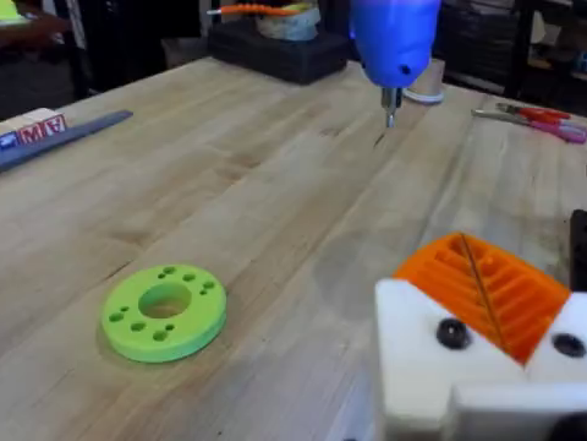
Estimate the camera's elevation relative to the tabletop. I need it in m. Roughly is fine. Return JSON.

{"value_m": 0.28}

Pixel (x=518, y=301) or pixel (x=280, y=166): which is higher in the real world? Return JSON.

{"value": "pixel (x=518, y=301)"}

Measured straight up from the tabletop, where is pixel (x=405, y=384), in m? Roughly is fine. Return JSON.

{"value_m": 0.22}

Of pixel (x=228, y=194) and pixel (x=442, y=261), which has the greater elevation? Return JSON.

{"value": "pixel (x=442, y=261)"}

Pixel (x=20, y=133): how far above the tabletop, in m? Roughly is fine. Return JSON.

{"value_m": 0.02}

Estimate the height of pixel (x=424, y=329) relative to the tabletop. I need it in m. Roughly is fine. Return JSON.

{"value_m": 0.21}

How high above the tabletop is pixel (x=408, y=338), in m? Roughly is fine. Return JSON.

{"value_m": 0.22}

